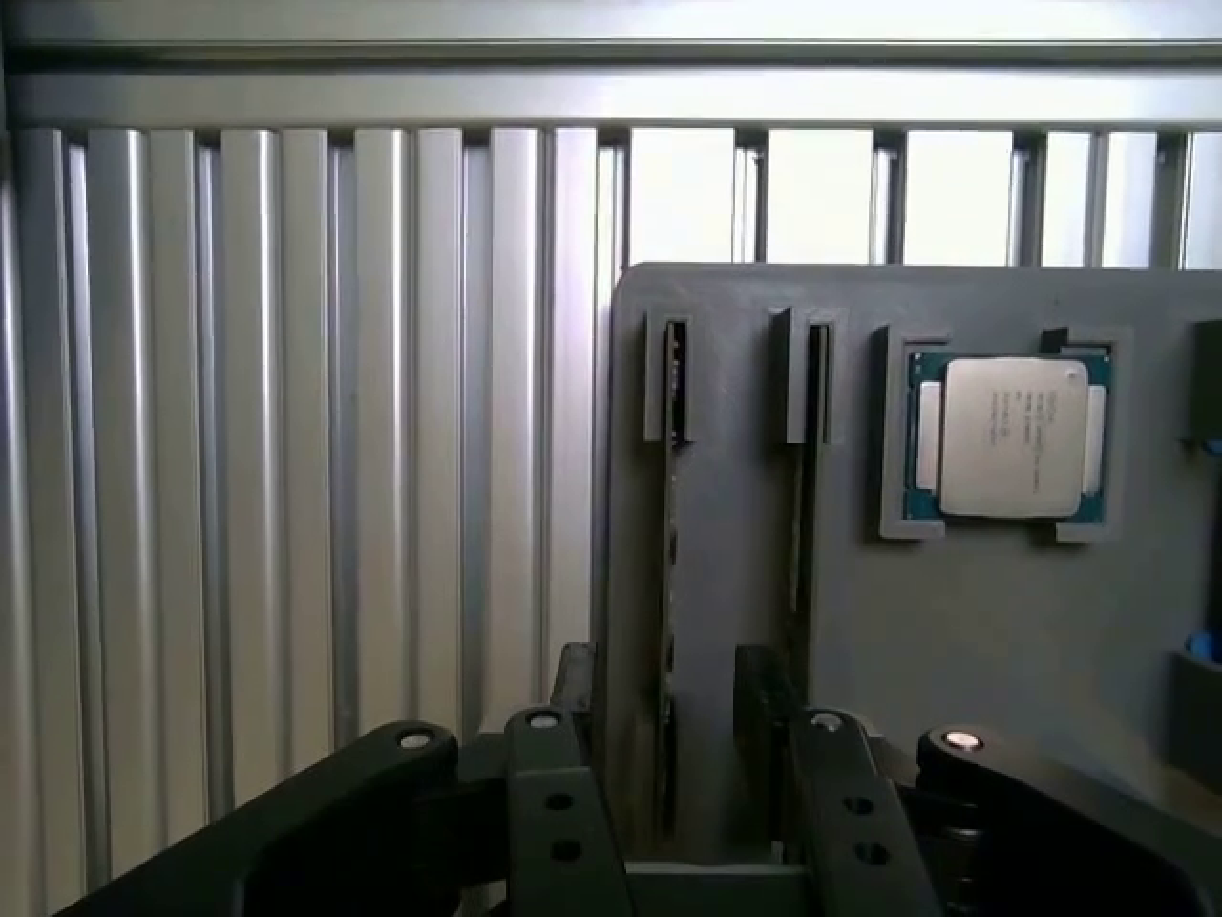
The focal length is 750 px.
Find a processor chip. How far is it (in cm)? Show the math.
Location: (1016, 411)
Edges: (1013, 358), (1013, 516)
Span in the image = 516 - 358 = 158 px
Real span ≈ 4.2 cm
Distance = focal length × real span / span in the image = 750 × 4.2 / 158 = 19.9 cm
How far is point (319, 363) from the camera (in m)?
0.224
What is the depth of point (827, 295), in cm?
21.1
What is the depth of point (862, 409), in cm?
21.1
